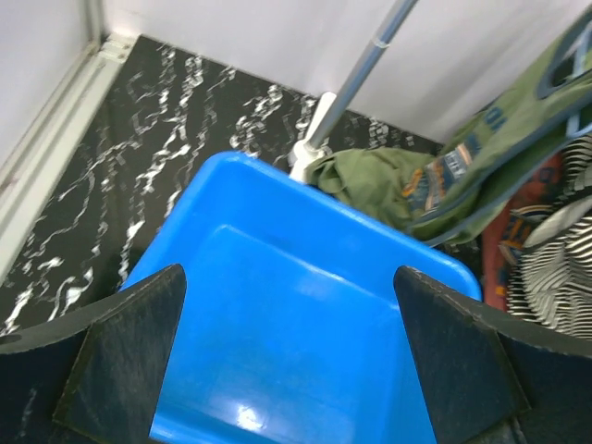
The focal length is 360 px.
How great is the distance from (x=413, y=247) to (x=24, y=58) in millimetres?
585

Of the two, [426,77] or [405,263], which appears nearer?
[405,263]

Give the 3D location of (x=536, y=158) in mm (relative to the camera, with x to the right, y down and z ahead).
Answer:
(277, -78, 415)

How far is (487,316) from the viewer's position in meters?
0.090

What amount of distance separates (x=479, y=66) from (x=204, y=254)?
61.0 cm

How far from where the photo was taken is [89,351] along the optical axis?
79 millimetres

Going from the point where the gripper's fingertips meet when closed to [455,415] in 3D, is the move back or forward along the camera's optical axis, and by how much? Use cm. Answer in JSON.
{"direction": "back", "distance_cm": 5.4}

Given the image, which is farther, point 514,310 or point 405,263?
point 514,310

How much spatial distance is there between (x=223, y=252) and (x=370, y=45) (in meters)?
0.337

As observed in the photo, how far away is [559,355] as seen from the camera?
0.058m

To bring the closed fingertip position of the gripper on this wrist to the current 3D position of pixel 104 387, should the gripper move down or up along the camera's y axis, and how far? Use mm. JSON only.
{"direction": "down", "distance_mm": 20}

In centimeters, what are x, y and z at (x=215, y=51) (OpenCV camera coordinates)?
(-15.8, -33.8, 69.6)

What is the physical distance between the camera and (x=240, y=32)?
66.1cm

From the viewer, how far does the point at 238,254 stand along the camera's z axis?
51.7 cm

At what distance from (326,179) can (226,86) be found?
0.954 ft

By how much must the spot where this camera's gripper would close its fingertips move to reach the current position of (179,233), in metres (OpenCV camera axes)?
(-0.124, -0.011, 0.238)

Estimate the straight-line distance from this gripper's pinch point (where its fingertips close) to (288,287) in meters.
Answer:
0.379

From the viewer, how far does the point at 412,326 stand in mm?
130

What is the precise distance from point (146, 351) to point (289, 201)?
0.370 meters

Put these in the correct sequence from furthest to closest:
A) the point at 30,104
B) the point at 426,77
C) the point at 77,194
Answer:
the point at 426,77 > the point at 30,104 > the point at 77,194

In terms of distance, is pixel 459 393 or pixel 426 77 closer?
pixel 459 393

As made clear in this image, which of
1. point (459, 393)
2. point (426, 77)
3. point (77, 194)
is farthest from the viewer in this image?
point (426, 77)

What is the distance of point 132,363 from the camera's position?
0.100m

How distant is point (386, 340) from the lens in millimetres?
534

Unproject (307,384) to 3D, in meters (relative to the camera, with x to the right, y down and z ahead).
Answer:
(0.013, 0.205, 0.464)

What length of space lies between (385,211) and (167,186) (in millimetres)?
361

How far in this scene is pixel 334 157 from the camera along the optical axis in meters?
0.573
